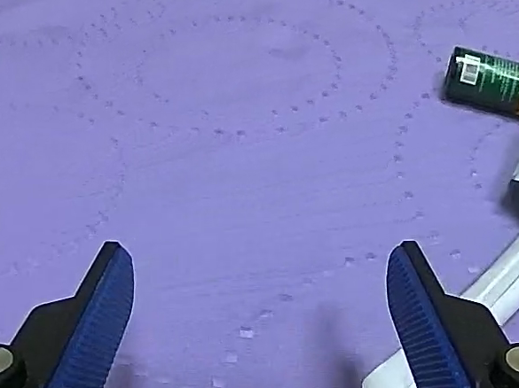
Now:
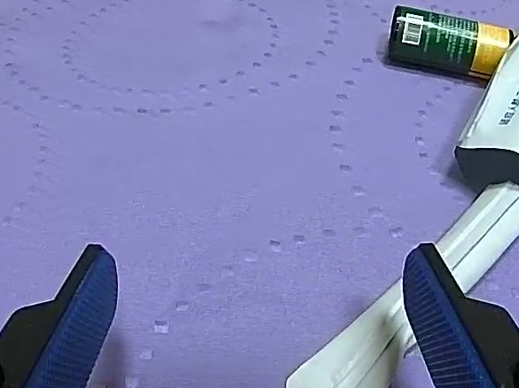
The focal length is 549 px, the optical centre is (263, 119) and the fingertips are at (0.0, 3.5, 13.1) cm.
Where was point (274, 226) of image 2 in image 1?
[345, 245]
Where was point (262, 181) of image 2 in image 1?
[333, 203]
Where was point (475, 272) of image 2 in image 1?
out of view
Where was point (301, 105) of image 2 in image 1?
[366, 135]
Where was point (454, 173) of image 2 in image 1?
[506, 203]
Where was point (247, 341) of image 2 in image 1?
[323, 347]
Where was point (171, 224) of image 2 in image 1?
[248, 239]
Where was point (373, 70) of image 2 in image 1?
[431, 105]
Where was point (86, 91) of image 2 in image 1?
[161, 110]
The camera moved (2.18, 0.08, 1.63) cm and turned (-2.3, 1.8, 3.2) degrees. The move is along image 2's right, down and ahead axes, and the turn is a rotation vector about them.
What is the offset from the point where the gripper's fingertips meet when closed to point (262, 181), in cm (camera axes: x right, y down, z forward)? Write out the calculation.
Match in image 1: (333, 203)
Lens distortion: small
With the camera's turn undone = (333, 203) rotated by (2.3, -1.8, -3.2) degrees = (319, 177)
Shift in x = 319 - 262 = 57 px
Pixels from centre = 319 - 263 = 56 px
Depth = (focal length * move right - pixels from centre * move ahead) / shift = (549 * 2.18 - 56 * 1.63) / 57 = (1196.82 - 91.28) / 57 = 1105.54 / 57 = 19.4 cm
Right of the camera = (x - centre x) * depth / focal length = (262 - 263) * 19.4 / 549 = 0.0 cm
Down from the camera = (y - centre y) * depth / focal length = (181 - 119) * 19.4 / 549 = 2.2 cm
Offset = (right, down, depth) - fingertips = (0.0, 2.2, 19.4) - (0.0, 3.5, 13.1) = (0.0, -1.3, 6.3) cm
Would closing now pinch that exact spot? no
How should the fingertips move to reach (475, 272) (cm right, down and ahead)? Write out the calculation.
Match in image 1: out of view, so can't triangulate
Estimated depth ~ 14.8 cm
Right of the camera ~ 6.2 cm
Down from the camera ~ 4.5 cm
Offset = (right, down, depth) - fingertips = (6.2, 4.5, 14.8) - (0.0, 3.5, 13.1) = (6.2, 1.0, 1.7) cm
Would closing now pinch that exact spot? no
